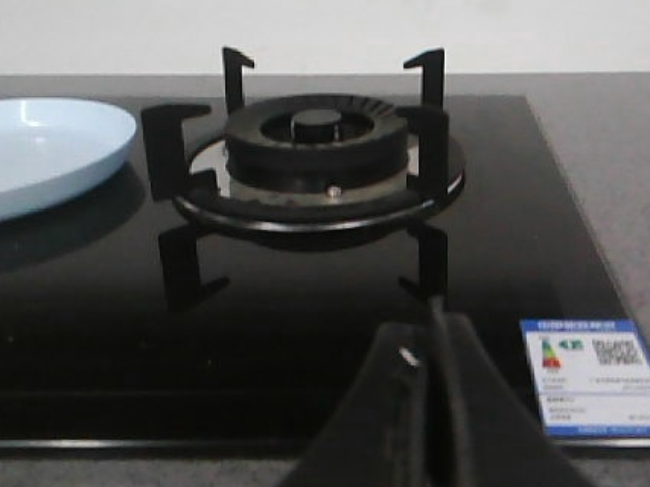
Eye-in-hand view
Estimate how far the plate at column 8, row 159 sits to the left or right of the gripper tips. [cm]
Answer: 26.2 centimeters left
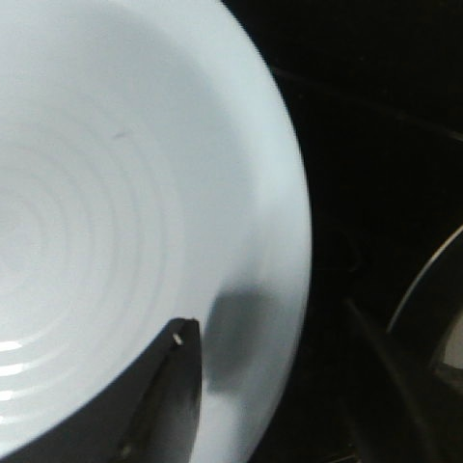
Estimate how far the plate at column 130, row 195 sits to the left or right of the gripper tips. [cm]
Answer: 4.1 centimeters left
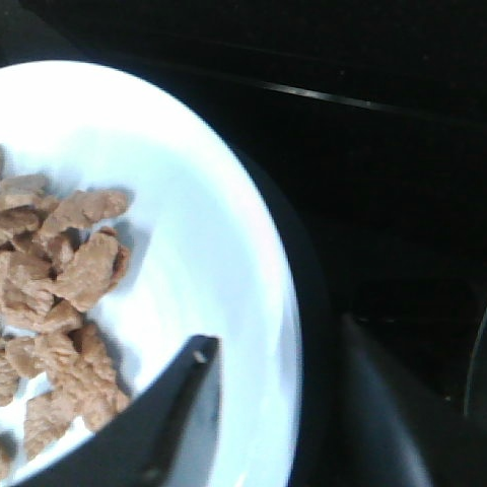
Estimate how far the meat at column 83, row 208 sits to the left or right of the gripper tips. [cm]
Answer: 6.4 centimeters left
